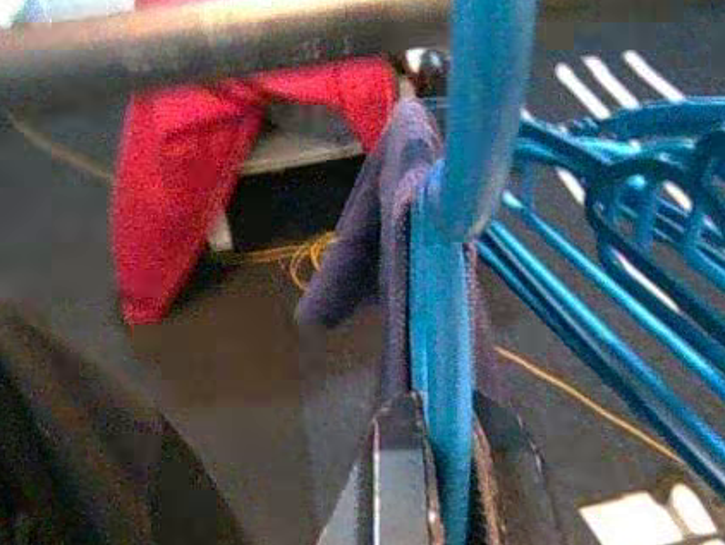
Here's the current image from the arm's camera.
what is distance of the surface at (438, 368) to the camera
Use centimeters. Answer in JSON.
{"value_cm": 8.3}
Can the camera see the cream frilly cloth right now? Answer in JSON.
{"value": false}
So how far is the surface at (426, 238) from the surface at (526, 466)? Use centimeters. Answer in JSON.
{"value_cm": 3.0}
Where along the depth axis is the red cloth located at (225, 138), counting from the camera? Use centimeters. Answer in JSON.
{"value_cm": 116.0}
